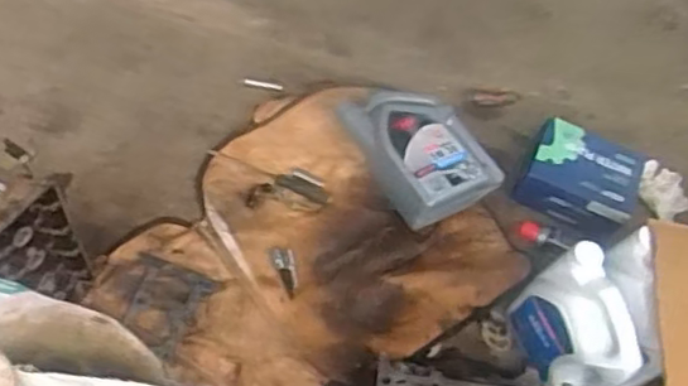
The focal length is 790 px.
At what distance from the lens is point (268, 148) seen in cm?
154.7

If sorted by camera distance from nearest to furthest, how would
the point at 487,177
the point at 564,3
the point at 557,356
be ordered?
1. the point at 557,356
2. the point at 487,177
3. the point at 564,3

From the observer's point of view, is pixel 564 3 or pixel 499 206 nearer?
pixel 499 206

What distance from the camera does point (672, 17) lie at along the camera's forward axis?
5.788 feet

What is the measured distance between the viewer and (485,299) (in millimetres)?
1458

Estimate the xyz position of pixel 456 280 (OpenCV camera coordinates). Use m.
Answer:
(0.209, 0.163, 1.463)

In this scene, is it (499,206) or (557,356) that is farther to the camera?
(499,206)

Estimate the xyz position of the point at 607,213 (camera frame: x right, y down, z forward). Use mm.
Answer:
(515, 41, 1539)

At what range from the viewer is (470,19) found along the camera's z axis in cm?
169.9

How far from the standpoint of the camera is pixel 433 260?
1496 millimetres

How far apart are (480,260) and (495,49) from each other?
47.4 centimetres

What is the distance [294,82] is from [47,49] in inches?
19.70

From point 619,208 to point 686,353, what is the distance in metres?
0.39

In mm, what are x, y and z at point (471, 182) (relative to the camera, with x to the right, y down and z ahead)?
(239, -20, 1474)

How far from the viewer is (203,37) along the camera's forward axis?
5.436ft

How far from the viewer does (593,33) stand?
171.9 centimetres

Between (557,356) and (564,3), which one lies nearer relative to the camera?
(557,356)

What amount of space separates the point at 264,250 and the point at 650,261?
0.67 metres

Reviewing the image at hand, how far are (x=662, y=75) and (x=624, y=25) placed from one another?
0.14 meters

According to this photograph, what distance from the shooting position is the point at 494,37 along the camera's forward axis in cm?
168.5

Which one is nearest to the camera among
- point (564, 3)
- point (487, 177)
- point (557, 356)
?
point (557, 356)

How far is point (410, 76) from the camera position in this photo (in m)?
1.65

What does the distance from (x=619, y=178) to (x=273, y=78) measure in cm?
72.2
